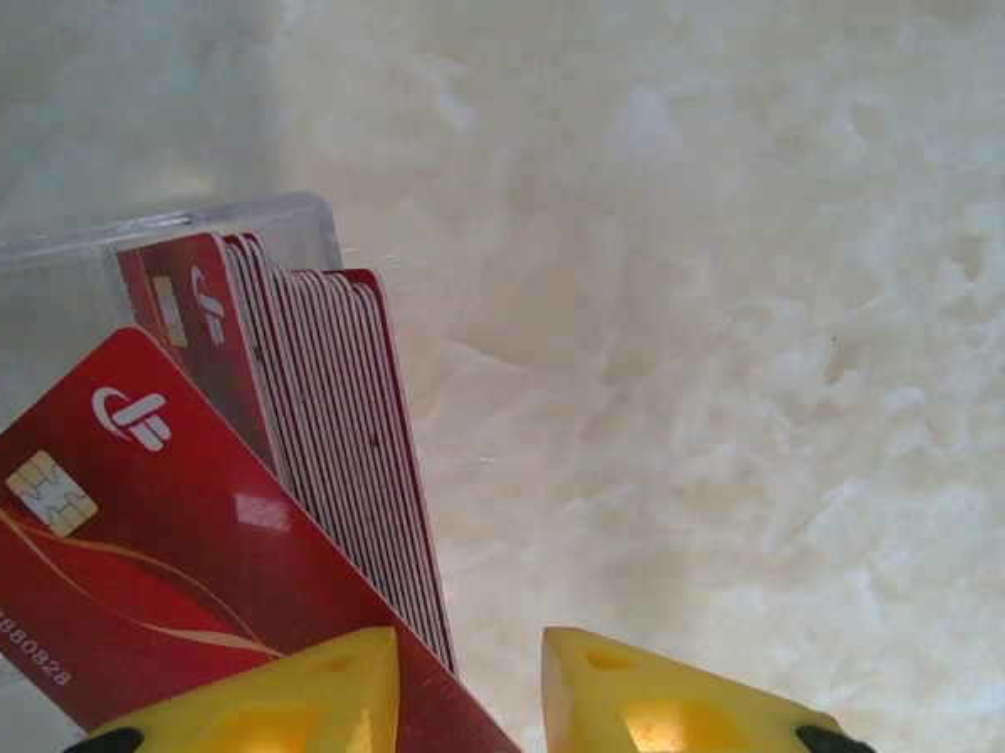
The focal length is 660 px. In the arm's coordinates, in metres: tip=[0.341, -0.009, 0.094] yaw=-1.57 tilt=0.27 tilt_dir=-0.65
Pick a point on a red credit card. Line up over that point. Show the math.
Red credit card: at (118, 545)
Going straight down, the gripper lands at: (472, 660)
Error right in the image ≈ -0.048 m
Error up in the image ≈ 0.017 m
Image right, in the arm's axes = (cos(yaw), sin(yaw)) = (cos(-1.57), sin(-1.57)) = (0.001, -1.000)
Image up, in the arm's axes = (-sin(yaw), cos(yaw)) = (1.000, 0.001)
Move = error right * image right + error up * image up = -0.048 * (0.001, -1.000) + 0.017 * (1.000, 0.001) = (0.017, 0.048) m
New position = tip + move = (0.341, -0.009) + (0.017, 0.048) = (0.358, 0.039) m
Distance to move = sqrt(0.017^2 + 0.048^2) = 0.051 m
Lined up already (within 0.02 m)? 0.051 >= 0.02, so no
